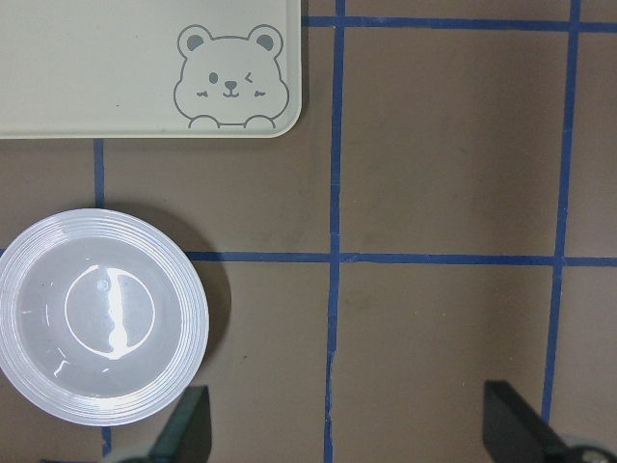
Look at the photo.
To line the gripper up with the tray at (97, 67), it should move 0.23 m left and 0.19 m up.
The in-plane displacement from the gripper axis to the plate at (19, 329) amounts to 0.31 m left and 0.07 m down.
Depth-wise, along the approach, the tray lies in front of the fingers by 0.31 m.
